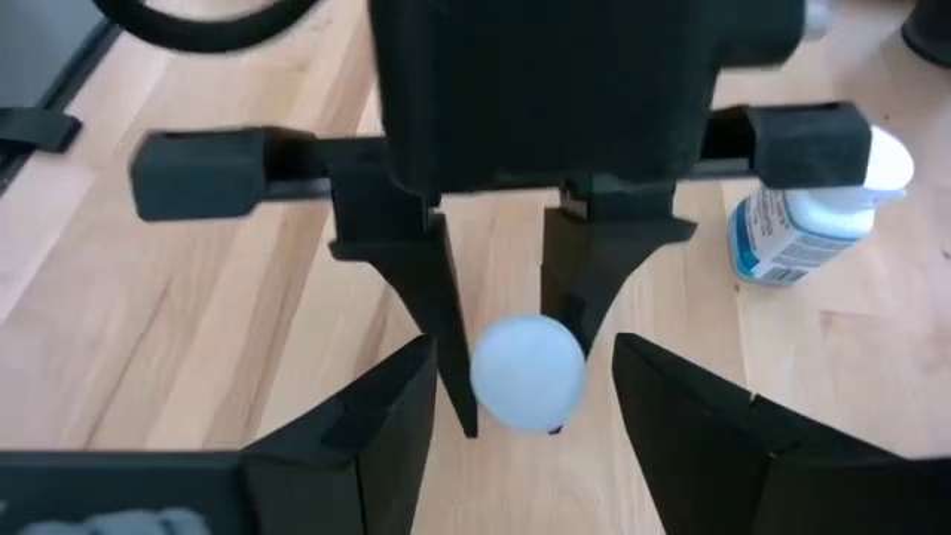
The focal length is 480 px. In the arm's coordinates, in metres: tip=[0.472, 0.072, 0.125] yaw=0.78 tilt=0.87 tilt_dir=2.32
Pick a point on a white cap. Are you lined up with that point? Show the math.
White cap: at (889, 171)
Spot straight below the gripper: (523, 356)
Gap right in the image ≈ 0.168 m
Gap up in the image ≈ 0.100 m
Image right, in the arm's axes = (cos(yaw), sin(yaw)) = (cos(0.78), sin(0.78)) = (0.711, 0.703)
Image up, in the arm's axes = (-sin(yaw), cos(yaw)) = (-0.703, 0.711)
Move = gap right × image right + gap up × image up = 0.168 × (0.711, 0.703) + 0.100 × (-0.703, 0.711) = (0.049, 0.189) m
Target = tip + move = (0.472, 0.072) + (0.049, 0.189) = (0.521, 0.261) m
Distance to move = √(0.049² + 0.189²) = 0.195 m
Lined up (within 0.02 m)? 0.195 ≥ 0.02, so no
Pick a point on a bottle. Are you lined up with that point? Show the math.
Bottle: at (794, 225)
Spot straight below the gripper: (523, 356)
Gap right in the image ≈ 0.144 m
Gap up in the image ≈ 0.094 m
Image right, in the arm's axes = (cos(yaw), sin(yaw)) = (cos(0.78), sin(0.78)) = (0.711, 0.703)
Image up, in the arm's axes = (-sin(yaw), cos(yaw)) = (-0.703, 0.711)
Move = gap right × image right + gap up × image up = 0.144 × (0.711, 0.703) + 0.094 × (-0.703, 0.711) = (0.036, 0.168) m
Target = tip + move = (0.472, 0.072) + (0.036, 0.168) = (0.508, 0.240) m
Distance to move = √(0.036² + 0.168²) = 0.172 m
Lined up (within 0.02 m)? 0.172 ≥ 0.02, so no
